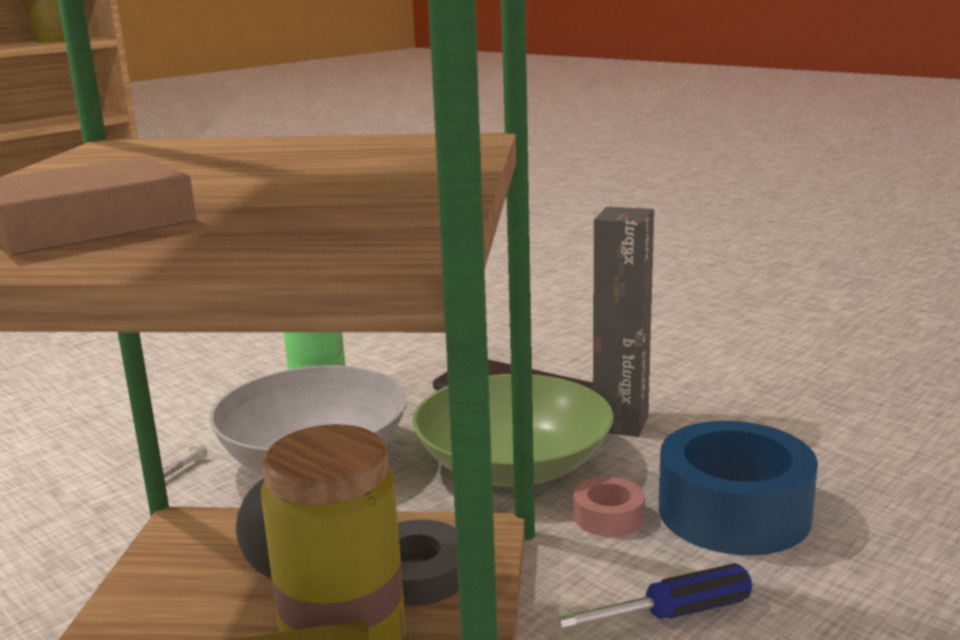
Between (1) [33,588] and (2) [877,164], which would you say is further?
(2) [877,164]

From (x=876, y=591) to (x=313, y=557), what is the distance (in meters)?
0.365

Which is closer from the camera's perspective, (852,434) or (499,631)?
(499,631)

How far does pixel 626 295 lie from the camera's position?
31.23 inches

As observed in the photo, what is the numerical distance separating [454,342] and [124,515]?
51.3 cm

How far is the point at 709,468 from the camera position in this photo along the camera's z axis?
0.748 meters

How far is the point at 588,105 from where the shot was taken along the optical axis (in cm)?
259.9

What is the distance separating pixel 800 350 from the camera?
99.9 cm

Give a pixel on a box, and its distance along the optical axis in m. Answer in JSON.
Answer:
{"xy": [623, 314], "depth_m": 0.800}

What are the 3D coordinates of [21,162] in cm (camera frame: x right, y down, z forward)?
(-83.7, -28.8, 178.0)

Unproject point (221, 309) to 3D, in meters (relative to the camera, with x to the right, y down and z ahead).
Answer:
(-0.090, -0.004, 0.340)

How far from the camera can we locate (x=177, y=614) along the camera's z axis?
1.975 ft

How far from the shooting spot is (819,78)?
9.641ft

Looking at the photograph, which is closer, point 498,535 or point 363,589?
point 363,589

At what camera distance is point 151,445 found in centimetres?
69.9

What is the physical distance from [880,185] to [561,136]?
75.2 cm

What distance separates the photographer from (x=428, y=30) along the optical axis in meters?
4.299

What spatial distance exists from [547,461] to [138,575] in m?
0.291
